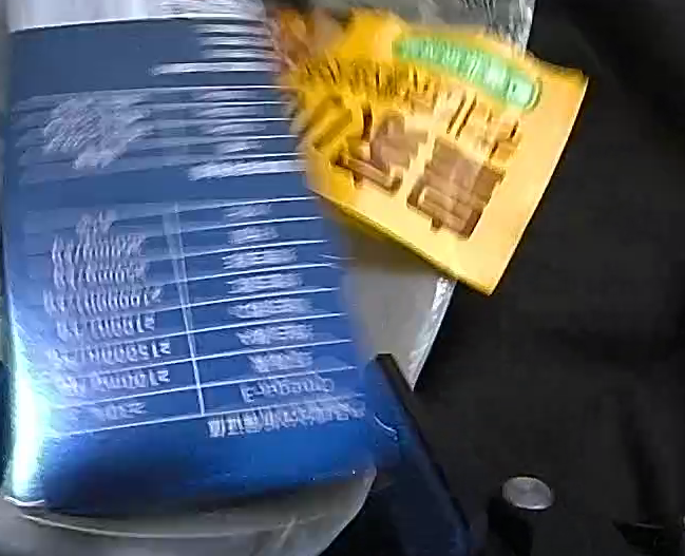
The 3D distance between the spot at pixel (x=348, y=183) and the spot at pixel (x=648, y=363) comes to 15.8 centimetres.
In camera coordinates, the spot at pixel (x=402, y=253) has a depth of 17.7 centimetres.
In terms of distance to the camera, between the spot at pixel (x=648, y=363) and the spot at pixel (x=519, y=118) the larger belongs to the spot at pixel (x=648, y=363).
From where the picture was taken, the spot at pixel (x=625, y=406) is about 24.6 centimetres away.
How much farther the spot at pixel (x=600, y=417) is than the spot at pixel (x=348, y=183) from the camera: 6.7 centimetres.
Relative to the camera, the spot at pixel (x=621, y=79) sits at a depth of 26.4 centimetres.
